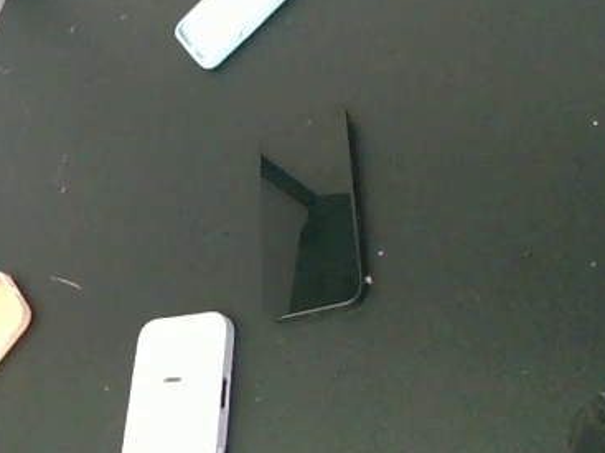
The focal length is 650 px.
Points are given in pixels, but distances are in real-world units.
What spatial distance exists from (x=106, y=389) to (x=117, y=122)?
0.831 feet

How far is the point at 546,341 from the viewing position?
1.093ft

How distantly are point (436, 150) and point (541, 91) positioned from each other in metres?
0.069

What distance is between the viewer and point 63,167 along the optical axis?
1.990 ft

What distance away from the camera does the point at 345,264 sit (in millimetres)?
406

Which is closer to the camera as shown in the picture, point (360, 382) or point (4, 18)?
point (360, 382)

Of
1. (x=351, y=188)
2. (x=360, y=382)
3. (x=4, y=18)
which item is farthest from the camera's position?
(x=4, y=18)

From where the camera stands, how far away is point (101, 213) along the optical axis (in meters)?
0.548

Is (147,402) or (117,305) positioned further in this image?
(117,305)

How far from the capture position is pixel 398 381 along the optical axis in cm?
36.1

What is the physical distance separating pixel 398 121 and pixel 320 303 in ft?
0.435

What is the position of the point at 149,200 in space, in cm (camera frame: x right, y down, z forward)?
(-12.7, -2.2, 52.4)

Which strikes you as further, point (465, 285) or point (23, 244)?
point (23, 244)

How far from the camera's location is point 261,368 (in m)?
0.406

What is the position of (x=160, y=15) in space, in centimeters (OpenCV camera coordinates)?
(-14.2, -21.1, 62.9)

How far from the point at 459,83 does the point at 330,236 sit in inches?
5.07

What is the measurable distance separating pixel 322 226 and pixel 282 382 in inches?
4.07

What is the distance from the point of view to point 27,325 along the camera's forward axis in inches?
20.94

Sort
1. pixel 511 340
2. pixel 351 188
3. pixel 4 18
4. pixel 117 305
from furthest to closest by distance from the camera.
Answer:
pixel 4 18, pixel 117 305, pixel 351 188, pixel 511 340

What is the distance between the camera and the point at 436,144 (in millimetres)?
412

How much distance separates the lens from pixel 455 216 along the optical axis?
385mm

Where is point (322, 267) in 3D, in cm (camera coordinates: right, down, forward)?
(1.2, 2.6, 41.4)

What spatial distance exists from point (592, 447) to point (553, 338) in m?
0.255
